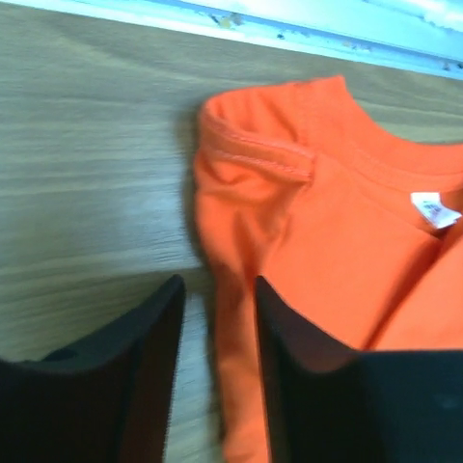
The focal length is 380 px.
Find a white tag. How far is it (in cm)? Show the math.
Position in the image: (427, 203)
Edge pixels: (416, 191), (452, 224)
Size in the image = sqrt((452 - 416)^2 + (224 - 191)^2) = 49 px
True size ≈ 2.9 cm
Depth = focal length * true size / size in the image = 380 * 2.9 / 49 = 22.5 cm
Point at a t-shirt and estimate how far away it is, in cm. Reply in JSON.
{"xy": [391, 238], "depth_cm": 20.4}
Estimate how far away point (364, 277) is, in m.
0.197
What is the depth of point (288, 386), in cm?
6.4
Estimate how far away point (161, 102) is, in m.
0.145
